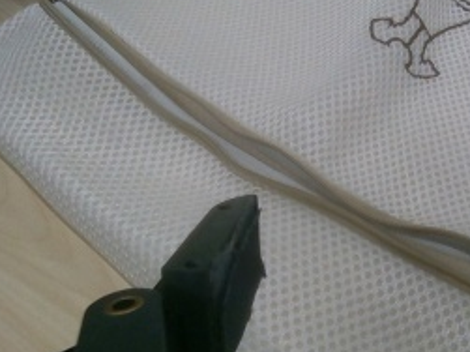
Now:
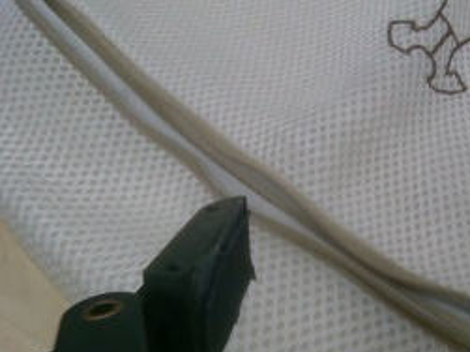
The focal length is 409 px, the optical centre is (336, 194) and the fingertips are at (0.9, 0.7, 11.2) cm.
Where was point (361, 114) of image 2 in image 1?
[352, 95]
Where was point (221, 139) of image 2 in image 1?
[233, 121]
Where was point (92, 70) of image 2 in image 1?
[117, 67]
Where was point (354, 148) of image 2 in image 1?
[347, 124]
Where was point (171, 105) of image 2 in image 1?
[187, 96]
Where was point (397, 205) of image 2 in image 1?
[386, 168]
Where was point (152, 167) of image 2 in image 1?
[173, 147]
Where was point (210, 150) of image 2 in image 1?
[224, 132]
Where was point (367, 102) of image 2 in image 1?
[356, 85]
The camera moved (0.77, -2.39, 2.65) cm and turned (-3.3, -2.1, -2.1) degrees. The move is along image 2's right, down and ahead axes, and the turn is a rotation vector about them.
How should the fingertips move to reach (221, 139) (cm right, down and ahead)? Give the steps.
Match in image 1: (233, 121)
Lens distortion: small
Corrected for the turn = (233, 121) rotated by (3.3, 2.1, 2.1) degrees = (251, 94)
Disparity in y = 94 - 139 = -45 px
Pixels from centre = 94 - 194 = -100 px
Depth = (focal length * move down - pixels from centre * move ahead) / disparity = (409 * (-2.39) - (-100) * 2.65) / (-45) = (-977.51 - (-265)) / (-45) = -712.51 / (-45) = 15.8 cm
Right of the camera = (x - centre x) * depth / focal length = (221 - 336) * 15.8 / 409 = -4.4 cm
Down from the camera = (y - centre y) * depth / focal length = (139 - 194) * 15.8 / 409 = -2.1 cm
From the fingertips = (right, down, depth) - fingertips = (-4.4, -2.1, 15.8) - (0.9, 0.7, 11.2) = (-5.3, -2.8, 4.6) cm
Would the fingertips close on that exact spot? no
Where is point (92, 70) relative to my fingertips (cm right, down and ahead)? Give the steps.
Match in image 1: (117, 67)
Lens distortion: small
Corrected for the turn = (117, 67) rotated by (3.3, 2.1, 2.1) degrees = (137, 36)
Disparity in x = 137 - 92 = 45 px
Pixels from centre = 137 - 336 = -199 px
Depth = (focal length * move right - pixels from centre * move ahead) / disparity = (409 * 0.77 - (-199) * 2.65) / 45 = (314.93 - (-527.35)) / 45 = 842.28 / 45 = 18.7 cm
Right of the camera = (x - centre x) * depth / focal length = (92 - 336) * 18.7 / 409 = -11.2 cm
Down from the camera = (y - centre y) * depth / focal length = (70 - 194) * 18.7 / 409 = -5.7 cm
From the fingertips = (right, down, depth) - fingertips = (-11.2, -5.7, 18.7) - (0.9, 0.7, 11.2) = (-12.1, -6.4, 7.5) cm
Would the fingertips close on that exact spot? no
